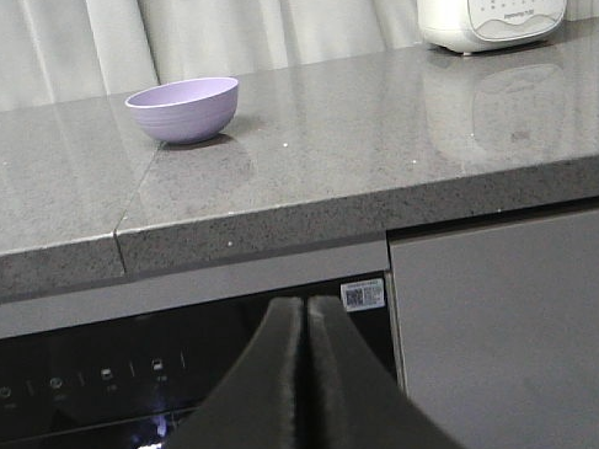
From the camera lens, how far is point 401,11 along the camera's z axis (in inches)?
42.79

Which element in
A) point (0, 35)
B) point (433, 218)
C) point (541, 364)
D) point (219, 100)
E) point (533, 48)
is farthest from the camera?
point (0, 35)

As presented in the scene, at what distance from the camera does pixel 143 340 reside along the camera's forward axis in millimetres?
568

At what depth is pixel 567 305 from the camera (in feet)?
1.927

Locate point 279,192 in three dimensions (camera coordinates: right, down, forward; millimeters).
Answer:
(-17, -28, 535)

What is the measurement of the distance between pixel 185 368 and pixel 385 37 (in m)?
0.750

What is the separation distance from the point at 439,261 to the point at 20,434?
430 mm

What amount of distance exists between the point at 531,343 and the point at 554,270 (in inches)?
3.28

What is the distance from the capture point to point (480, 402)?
63.1 centimetres

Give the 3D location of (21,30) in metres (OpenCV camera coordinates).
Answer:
(-0.487, -0.342, 1.064)

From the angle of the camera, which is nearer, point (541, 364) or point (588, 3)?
point (541, 364)

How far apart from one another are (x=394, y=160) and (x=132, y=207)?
24.5 centimetres

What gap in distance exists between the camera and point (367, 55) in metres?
1.067

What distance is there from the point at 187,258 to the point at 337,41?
0.691 m

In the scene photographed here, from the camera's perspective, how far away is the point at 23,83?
42.98 inches

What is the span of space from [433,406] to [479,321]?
0.107 meters

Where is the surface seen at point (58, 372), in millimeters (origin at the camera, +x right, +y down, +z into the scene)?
(-222, 135, 576)

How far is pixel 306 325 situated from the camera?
10.3 centimetres

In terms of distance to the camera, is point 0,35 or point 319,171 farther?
point 0,35

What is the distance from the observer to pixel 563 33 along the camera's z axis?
0.966m

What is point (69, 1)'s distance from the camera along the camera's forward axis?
103.7 cm

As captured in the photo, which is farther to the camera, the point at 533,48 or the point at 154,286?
the point at 533,48

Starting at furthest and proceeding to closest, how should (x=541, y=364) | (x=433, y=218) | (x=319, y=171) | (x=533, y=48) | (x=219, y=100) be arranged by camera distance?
(x=533, y=48) → (x=219, y=100) → (x=541, y=364) → (x=319, y=171) → (x=433, y=218)
